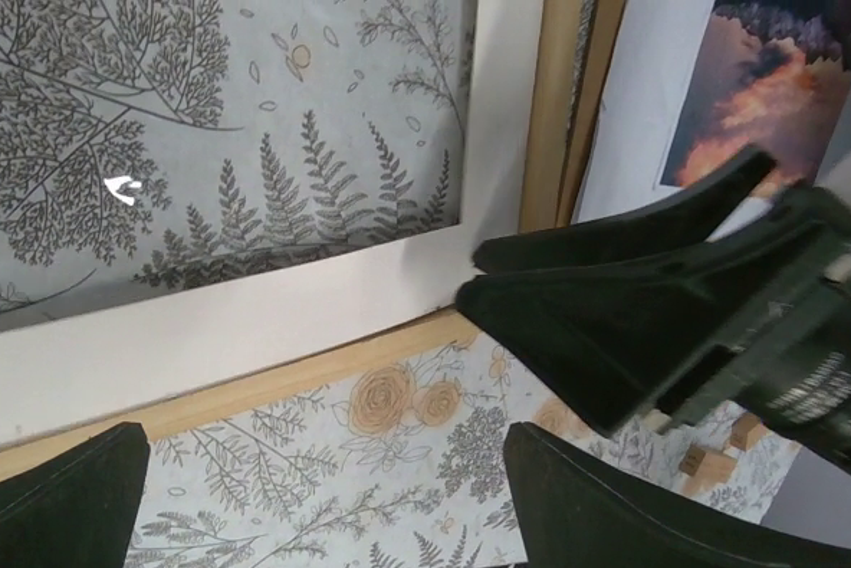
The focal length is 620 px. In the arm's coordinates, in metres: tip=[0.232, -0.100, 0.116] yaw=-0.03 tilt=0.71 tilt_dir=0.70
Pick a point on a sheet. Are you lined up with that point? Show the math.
Sheet: at (15, 164)
Where the gripper would land, going straight down: (179, 303)
Error right in the image ≈ -0.047 m
Error up in the image ≈ 0.053 m
Image right, in the arm's axes = (cos(yaw), sin(yaw)) = (cos(-0.03), sin(-0.03)) = (1.000, -0.030)
Image up, in the arm's axes = (-sin(yaw), cos(yaw)) = (0.030, 1.000)
Move = error right · image right + error up · image up = -0.047 · (1.000, -0.030) + 0.053 · (0.030, 1.000) = (-0.045, 0.054) m
Target = tip + move = (0.232, -0.100) + (-0.045, 0.054) = (0.187, -0.046) m
Length of the move = √((-0.045)² + 0.054²) = 0.070 m
Lined up (within 0.02 m)? 0.070 ≥ 0.02, so no
